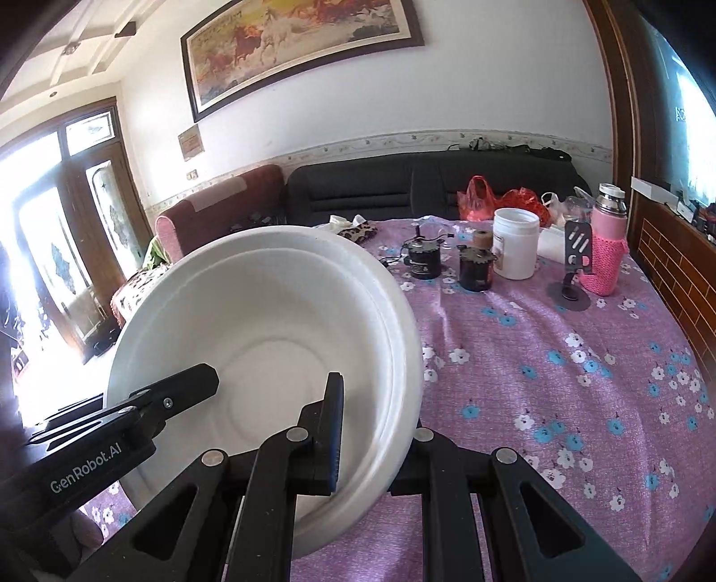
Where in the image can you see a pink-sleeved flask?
(606, 250)

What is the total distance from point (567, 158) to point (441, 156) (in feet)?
2.565

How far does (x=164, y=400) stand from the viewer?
102 mm

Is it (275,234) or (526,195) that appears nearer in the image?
(275,234)

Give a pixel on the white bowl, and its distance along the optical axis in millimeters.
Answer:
(268, 331), 160 millimeters

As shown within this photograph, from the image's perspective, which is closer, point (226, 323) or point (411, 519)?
point (226, 323)

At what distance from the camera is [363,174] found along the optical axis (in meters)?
1.470

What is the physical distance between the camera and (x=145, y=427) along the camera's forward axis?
0.244 ft

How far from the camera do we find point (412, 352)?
0.285 feet

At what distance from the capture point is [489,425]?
0.234 m

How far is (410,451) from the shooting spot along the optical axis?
74 mm

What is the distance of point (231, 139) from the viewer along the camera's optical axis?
5.765 ft

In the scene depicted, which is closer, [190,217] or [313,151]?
[190,217]

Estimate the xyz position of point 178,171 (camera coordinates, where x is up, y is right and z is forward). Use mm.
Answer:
(1371, -1740, 2079)

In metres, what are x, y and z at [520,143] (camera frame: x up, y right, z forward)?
(0.988, 1.000, 1.200)

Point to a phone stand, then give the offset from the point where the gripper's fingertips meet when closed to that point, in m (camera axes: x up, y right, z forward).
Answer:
[572,270], offset (0.097, 0.338, 0.196)

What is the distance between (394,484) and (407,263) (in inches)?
18.27

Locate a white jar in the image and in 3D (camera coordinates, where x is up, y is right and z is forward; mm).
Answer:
(514, 244), at (105, 261, 384)

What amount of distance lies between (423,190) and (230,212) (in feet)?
3.558

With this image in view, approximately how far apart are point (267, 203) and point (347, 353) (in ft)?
5.921

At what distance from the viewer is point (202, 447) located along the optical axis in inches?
4.78
